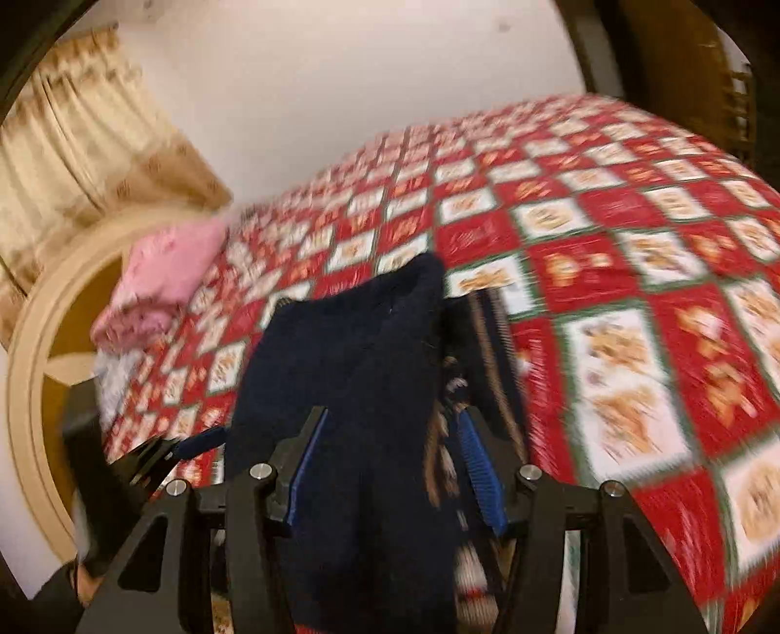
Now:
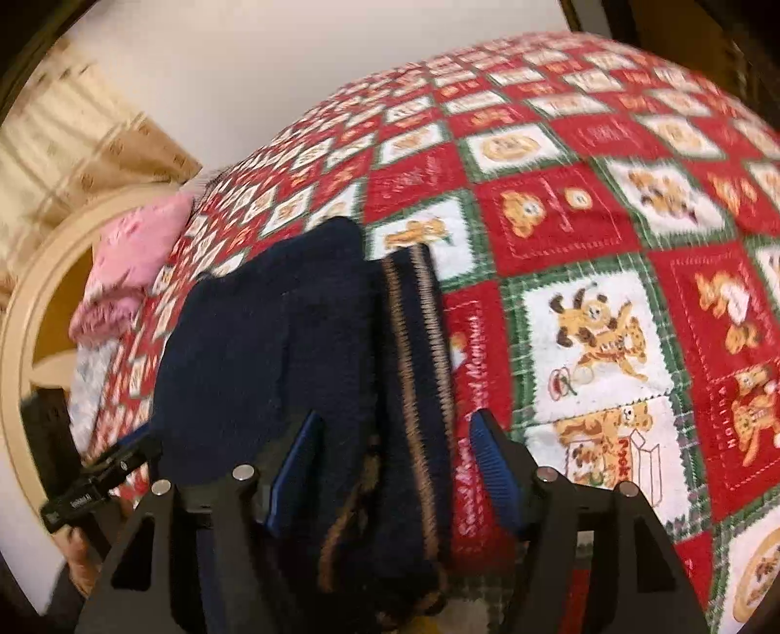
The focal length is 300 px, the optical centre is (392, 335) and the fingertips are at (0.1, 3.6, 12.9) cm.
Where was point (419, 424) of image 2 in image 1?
[496, 412]
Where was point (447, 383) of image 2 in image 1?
[521, 381]
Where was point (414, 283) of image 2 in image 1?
[491, 315]
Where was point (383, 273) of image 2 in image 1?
[469, 307]
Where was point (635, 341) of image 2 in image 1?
[641, 353]
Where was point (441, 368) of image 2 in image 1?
[517, 371]
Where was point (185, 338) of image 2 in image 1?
[273, 352]
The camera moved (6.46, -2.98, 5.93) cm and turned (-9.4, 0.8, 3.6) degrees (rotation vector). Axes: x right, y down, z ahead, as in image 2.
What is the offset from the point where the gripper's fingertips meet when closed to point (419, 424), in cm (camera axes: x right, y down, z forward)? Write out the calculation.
Match in image 1: (496, 412)
Lens distortion: too large to triangulate
Depth by eye ≈ 13.1 cm
Right of the camera = (x - centre x) × depth / focal length = (419 - 392) × 13.1 / 300 = 1.2 cm
Down from the camera = (y - centre y) × depth / focal length = (424 - 335) × 13.1 / 300 = 3.9 cm
From the fingertips = (right, down, depth) - fingertips = (1.2, 3.9, 13.1) - (0.1, 3.6, 12.9) = (1.1, 0.3, 0.2) cm
Between the fingers? yes
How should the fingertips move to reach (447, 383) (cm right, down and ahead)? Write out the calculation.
Match in image 1: (521, 381)
Lens distortion: too large to triangulate
Depth by eye ≈ 14.2 cm
Right of the camera = (x - centre x) × depth / focal length = (447 - 392) × 14.2 / 300 = 2.6 cm
Down from the camera = (y - centre y) × depth / focal length = (383 - 335) × 14.2 / 300 = 2.3 cm
From the fingertips = (right, down, depth) - fingertips = (2.6, 2.3, 14.2) - (0.1, 3.6, 12.9) = (2.5, -1.3, 1.3) cm
Between the fingers? no
